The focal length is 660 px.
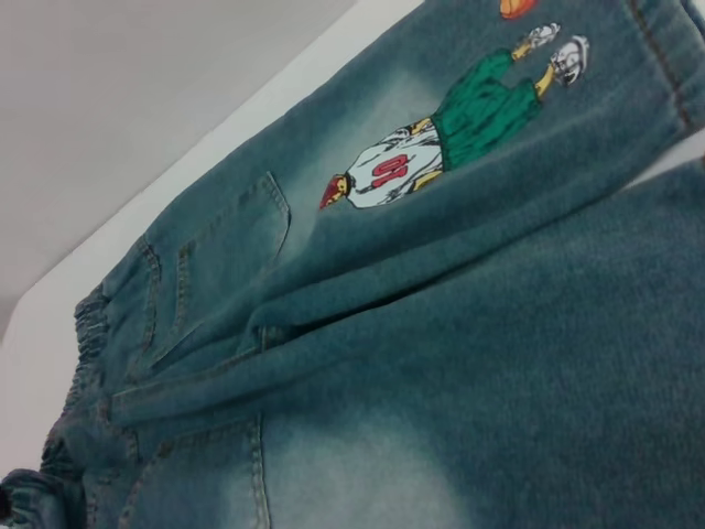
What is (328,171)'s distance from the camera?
0.428 meters

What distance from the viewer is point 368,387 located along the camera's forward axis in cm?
32.4

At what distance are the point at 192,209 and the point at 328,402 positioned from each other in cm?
28.4

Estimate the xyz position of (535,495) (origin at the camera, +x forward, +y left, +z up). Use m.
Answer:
(0.243, -0.064, -0.083)

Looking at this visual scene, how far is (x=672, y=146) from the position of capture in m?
0.251

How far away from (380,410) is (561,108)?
0.160 meters

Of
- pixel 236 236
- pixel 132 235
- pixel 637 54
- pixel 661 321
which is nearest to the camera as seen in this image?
pixel 661 321

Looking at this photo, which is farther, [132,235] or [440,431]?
[132,235]

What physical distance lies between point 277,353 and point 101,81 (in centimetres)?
29.9

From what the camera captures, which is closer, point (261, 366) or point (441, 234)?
point (441, 234)

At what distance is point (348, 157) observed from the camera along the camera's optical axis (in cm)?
41.6

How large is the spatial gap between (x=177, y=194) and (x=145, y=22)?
0.536ft

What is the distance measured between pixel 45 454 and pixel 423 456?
15.78 inches

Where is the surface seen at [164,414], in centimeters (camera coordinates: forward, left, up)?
(45.2, 13.1, -10.0)

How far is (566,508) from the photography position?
0.765 ft

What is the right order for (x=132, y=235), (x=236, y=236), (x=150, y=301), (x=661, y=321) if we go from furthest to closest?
(x=132, y=235)
(x=150, y=301)
(x=236, y=236)
(x=661, y=321)

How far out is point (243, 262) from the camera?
0.468 m

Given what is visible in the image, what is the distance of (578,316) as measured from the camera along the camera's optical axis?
253mm

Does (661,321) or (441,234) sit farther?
(441,234)

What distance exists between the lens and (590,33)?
30.3 centimetres

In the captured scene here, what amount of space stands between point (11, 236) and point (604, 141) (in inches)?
25.79

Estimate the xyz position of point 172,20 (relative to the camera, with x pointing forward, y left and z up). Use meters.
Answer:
(0.485, 0.135, 0.178)

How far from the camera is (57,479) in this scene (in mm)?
541
